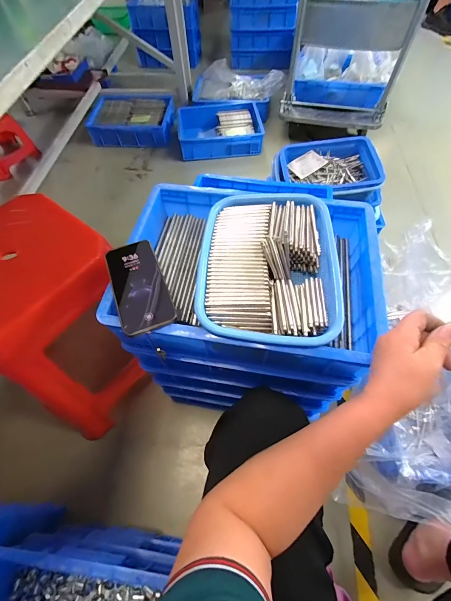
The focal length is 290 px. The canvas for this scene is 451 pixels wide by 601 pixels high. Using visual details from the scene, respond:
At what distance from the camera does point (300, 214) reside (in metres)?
0.51

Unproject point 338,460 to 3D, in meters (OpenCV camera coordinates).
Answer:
(0.114, 0.161, 0.296)

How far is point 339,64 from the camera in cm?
135.9

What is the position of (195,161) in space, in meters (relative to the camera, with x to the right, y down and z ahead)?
(-0.143, -0.670, 1.416)

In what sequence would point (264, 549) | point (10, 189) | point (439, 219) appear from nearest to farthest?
point (264, 549)
point (439, 219)
point (10, 189)

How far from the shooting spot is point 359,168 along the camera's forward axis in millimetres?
985

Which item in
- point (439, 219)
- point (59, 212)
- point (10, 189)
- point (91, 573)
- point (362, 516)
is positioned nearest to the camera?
point (91, 573)

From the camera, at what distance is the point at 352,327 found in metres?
0.49

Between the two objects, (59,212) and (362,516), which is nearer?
(59,212)

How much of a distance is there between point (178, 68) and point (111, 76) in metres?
0.55

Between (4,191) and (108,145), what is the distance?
0.58 meters

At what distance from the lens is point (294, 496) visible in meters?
0.30

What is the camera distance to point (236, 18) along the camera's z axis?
5.367ft

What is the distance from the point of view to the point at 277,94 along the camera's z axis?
1.51 meters

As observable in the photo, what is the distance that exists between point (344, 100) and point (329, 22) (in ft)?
1.13

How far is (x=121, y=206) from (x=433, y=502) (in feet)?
4.69

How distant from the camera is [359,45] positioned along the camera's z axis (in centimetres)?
121.0

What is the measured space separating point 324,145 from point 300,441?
1.00 m

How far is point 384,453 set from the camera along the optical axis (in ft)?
2.08

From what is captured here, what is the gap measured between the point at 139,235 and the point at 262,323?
0.26m

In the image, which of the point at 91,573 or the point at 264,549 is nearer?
the point at 264,549

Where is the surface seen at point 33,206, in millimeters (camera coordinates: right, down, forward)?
(-388, -190, 592)

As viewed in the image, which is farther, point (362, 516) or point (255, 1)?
point (255, 1)
